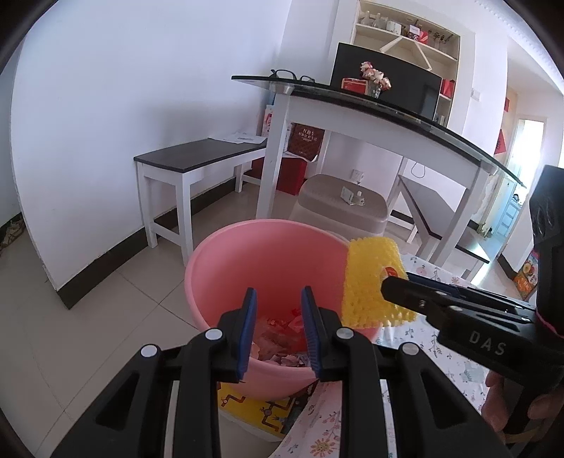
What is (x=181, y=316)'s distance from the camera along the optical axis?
69.9 centimetres

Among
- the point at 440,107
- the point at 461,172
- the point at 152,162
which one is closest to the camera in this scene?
the point at 461,172

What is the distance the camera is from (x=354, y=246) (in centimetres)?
18.3

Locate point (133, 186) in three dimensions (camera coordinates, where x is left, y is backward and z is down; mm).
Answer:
(627, -750, -224)

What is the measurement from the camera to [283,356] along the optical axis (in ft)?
1.004

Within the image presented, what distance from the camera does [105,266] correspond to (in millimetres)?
707

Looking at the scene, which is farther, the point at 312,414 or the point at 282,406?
the point at 282,406

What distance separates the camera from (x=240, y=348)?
0.075 meters

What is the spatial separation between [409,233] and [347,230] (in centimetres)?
134.3

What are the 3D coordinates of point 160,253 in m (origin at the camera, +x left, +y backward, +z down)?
(0.574, -0.923, 0.066)

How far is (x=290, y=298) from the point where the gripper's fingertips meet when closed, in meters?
0.227

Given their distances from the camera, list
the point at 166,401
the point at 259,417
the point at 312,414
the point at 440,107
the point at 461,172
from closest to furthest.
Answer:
the point at 166,401, the point at 312,414, the point at 259,417, the point at 461,172, the point at 440,107

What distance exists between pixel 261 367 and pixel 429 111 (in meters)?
1.589

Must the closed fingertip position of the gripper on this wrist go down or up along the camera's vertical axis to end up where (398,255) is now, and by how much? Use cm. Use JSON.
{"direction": "up", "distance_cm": 2.1}

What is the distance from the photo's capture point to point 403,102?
1.018 metres

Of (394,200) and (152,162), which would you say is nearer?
(152,162)

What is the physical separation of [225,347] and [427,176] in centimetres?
180.3

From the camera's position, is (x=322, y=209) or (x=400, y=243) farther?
(x=400, y=243)

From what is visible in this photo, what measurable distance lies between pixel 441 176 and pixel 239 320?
1854 mm

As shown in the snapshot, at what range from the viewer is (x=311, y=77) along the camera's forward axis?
4.409 feet

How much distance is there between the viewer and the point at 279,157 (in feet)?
1.974

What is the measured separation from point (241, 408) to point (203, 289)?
0.234m

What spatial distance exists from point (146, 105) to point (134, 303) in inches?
31.15

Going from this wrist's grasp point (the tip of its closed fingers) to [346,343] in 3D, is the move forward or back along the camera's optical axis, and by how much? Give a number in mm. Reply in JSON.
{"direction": "back", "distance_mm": 59}

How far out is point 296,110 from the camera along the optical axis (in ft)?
1.659

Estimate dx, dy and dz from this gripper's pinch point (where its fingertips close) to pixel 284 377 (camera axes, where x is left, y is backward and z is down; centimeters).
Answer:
(-0.3, -1.8, 7.5)

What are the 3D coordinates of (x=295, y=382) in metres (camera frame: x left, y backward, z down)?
(-0.014, -0.175, 0.135)
